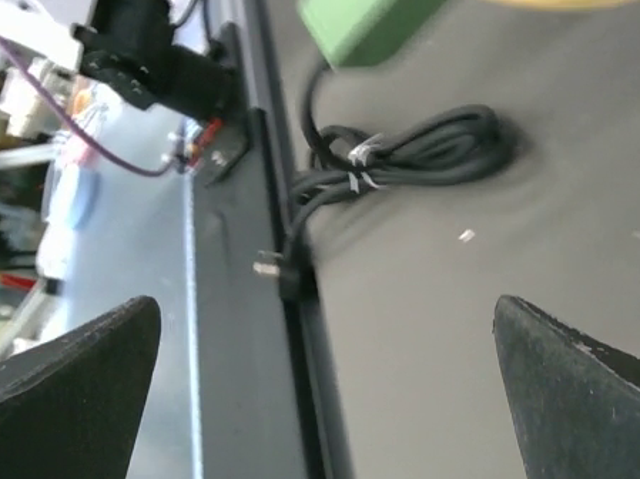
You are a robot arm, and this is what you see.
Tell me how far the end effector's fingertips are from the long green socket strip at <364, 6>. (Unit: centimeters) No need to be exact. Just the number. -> 12
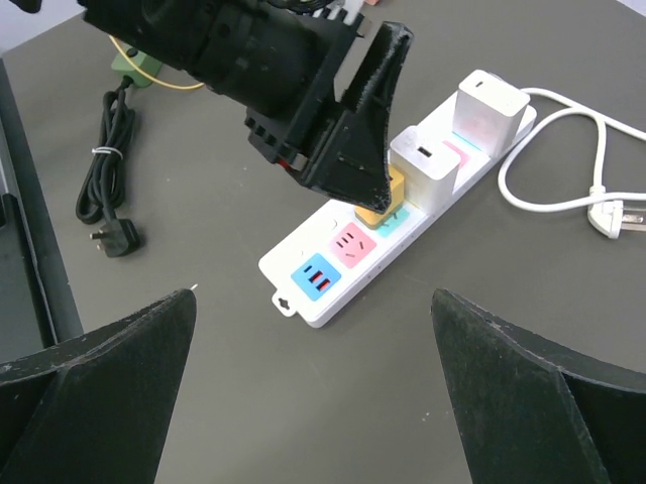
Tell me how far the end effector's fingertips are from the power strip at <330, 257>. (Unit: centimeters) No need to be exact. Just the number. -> 20
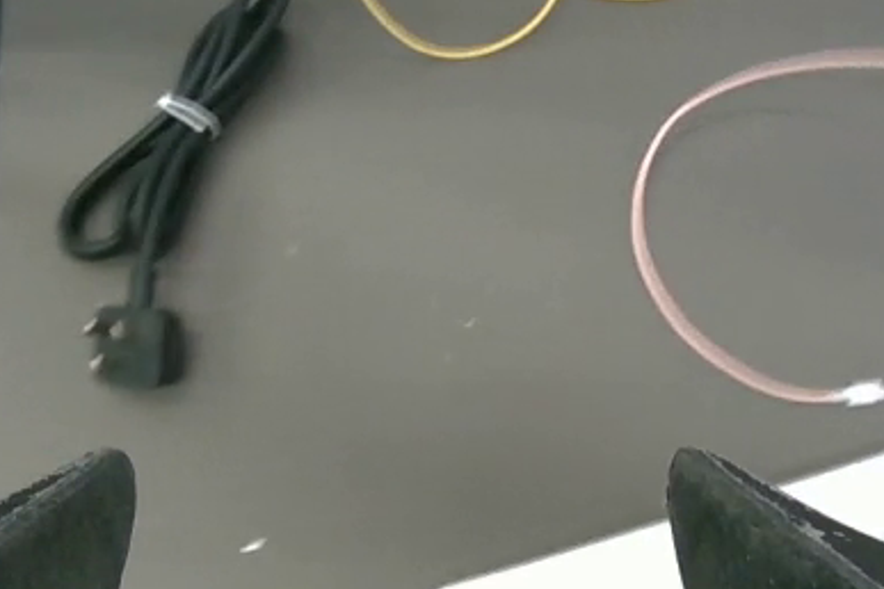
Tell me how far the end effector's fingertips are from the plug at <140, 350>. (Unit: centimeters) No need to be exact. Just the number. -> 26
